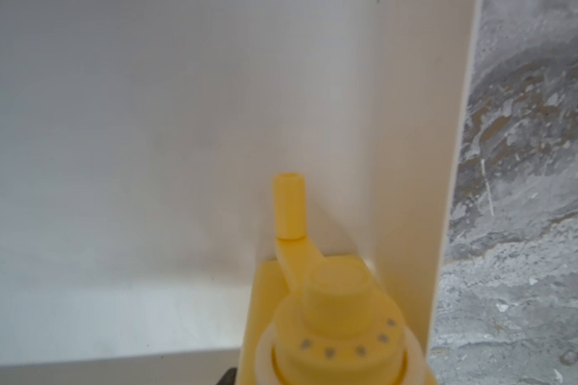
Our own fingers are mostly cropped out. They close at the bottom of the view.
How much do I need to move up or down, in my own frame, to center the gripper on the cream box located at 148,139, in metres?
up 0.068 m
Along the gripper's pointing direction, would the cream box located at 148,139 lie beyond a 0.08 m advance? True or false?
false
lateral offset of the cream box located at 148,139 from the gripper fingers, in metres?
left 0.061 m
